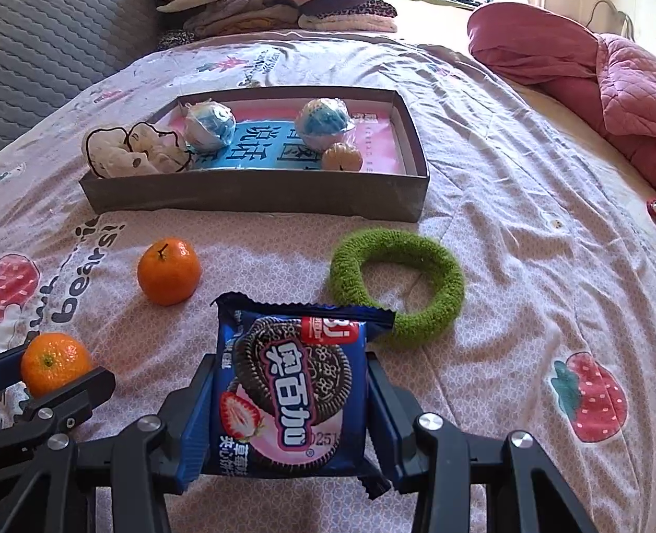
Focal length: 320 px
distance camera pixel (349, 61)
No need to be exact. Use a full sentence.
The range from the camera to pixel (349, 61) is 54 centimeters.

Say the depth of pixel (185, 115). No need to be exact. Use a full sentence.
The range from the camera to pixel (185, 115) is 38 centimeters.

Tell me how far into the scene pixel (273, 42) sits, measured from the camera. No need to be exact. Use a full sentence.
Measured from the camera, pixel (273, 42) is 69 centimeters away.

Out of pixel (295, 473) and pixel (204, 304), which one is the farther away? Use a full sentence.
Out of pixel (295, 473) and pixel (204, 304), the one further from the camera is pixel (204, 304).

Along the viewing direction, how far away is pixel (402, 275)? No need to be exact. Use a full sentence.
The camera's distance to pixel (402, 275) comes out to 19 centimeters.

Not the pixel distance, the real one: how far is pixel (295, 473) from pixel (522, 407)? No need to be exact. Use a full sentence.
The straight-line distance between pixel (295, 473) and pixel (522, 407) is 12 centimeters.

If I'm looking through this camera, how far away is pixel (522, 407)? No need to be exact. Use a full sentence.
The camera depth at pixel (522, 407) is 13 centimeters.

